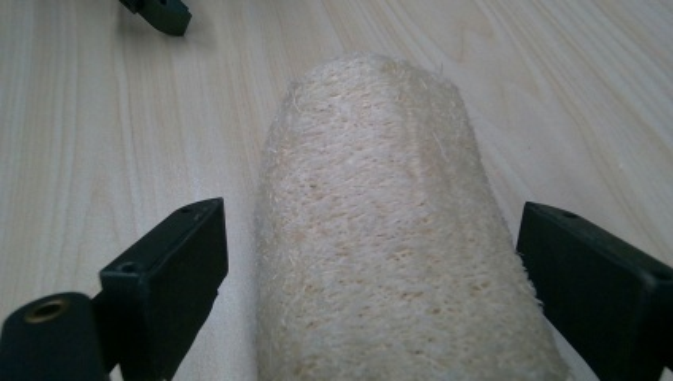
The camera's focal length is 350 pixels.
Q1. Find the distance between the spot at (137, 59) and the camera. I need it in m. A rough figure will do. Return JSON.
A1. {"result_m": 0.17}

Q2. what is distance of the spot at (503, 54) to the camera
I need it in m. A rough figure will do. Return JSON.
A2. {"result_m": 0.16}

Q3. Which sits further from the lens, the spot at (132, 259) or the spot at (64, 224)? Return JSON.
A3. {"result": "spot at (64, 224)"}

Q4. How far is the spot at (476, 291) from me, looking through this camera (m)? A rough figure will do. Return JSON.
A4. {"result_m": 0.06}

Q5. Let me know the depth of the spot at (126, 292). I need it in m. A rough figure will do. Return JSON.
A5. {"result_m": 0.06}

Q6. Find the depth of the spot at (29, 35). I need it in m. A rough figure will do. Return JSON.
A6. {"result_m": 0.19}

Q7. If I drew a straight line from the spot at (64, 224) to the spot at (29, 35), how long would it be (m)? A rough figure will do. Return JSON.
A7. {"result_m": 0.13}

